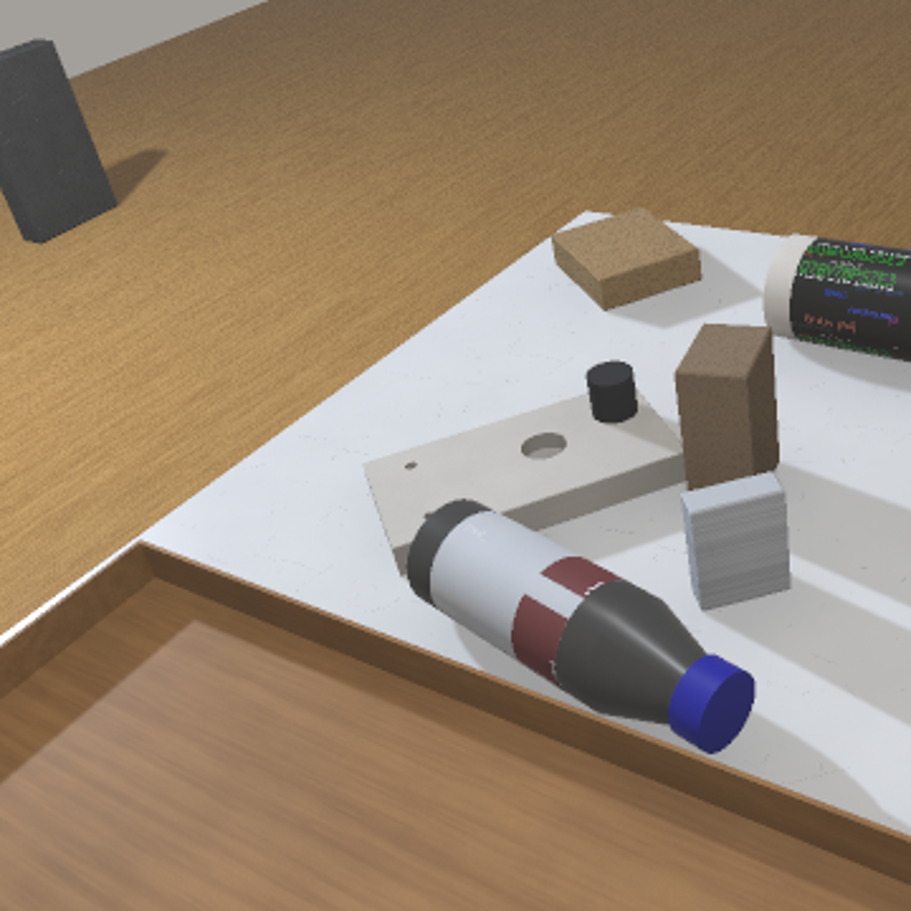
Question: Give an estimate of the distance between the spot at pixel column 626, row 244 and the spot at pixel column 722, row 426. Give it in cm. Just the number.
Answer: 25.2

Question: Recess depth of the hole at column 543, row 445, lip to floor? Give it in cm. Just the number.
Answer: 0.9

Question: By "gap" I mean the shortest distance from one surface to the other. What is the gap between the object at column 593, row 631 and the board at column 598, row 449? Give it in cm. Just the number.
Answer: 1.5

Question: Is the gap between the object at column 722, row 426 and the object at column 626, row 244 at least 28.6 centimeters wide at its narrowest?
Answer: No.

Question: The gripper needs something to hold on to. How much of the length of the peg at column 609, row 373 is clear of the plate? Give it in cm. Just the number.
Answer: 2.1

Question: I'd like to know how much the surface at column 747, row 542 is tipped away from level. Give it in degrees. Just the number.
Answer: 90

